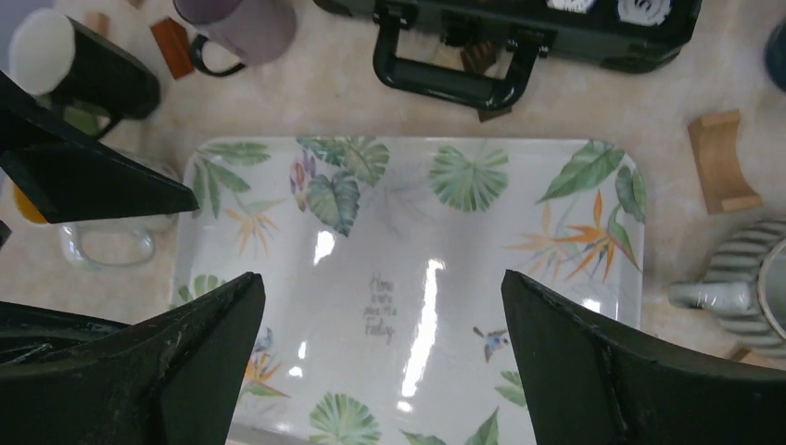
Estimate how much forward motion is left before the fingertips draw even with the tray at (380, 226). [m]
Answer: Still 0.165 m.
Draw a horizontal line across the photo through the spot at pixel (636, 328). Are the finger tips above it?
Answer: Yes.
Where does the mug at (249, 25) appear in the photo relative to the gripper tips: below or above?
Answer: The mug at (249, 25) appears above the gripper tips in the photo.
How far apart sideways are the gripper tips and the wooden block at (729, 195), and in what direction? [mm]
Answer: 259 mm to the right, roughly.
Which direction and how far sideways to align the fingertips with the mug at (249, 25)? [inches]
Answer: Roughly 5.2 in to the left for the mug at (249, 25).
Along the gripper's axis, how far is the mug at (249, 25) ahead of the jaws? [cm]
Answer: Something like 30.9 cm.
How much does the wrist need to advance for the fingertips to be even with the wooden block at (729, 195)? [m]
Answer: Close to 0.129 m.
